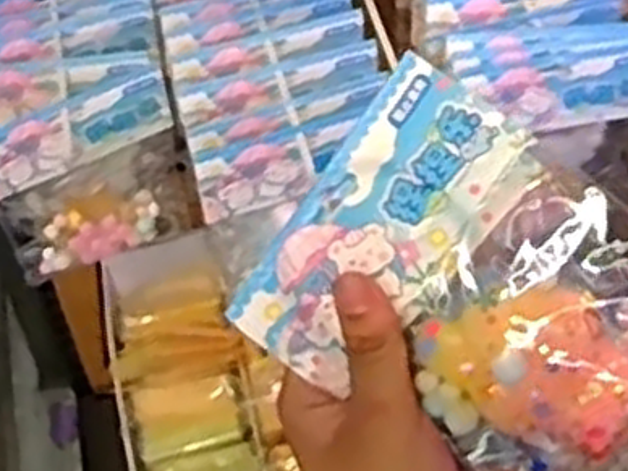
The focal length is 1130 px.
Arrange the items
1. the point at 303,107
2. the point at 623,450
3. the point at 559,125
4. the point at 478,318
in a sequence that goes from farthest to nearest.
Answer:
the point at 623,450, the point at 559,125, the point at 303,107, the point at 478,318

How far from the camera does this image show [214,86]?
2.252 ft

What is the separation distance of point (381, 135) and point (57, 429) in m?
0.896

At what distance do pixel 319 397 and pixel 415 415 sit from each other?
40 millimetres

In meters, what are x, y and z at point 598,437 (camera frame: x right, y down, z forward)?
(0.107, 0.076, 0.435)

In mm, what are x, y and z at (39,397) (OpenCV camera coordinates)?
(-303, 178, 1253)

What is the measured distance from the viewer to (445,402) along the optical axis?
44.9 centimetres

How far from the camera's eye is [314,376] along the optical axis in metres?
0.460

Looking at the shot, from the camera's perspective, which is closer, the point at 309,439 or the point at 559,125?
the point at 309,439

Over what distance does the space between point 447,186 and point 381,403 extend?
0.088 meters

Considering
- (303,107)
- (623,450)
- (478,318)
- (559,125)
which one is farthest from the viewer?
(623,450)

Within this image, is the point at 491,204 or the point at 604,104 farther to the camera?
the point at 604,104

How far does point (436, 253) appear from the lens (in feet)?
1.475

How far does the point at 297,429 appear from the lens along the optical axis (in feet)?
1.521

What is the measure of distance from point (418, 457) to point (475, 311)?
0.197 feet

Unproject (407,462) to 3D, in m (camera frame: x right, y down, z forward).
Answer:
(0.036, 0.086, 0.439)

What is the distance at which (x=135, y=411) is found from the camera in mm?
989

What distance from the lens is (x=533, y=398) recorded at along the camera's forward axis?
433mm

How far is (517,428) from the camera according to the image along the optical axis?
441 mm

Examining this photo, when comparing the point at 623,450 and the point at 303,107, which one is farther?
the point at 623,450

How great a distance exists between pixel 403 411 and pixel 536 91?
1.043 feet

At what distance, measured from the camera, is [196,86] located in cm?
68.6

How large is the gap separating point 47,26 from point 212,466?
0.437 meters
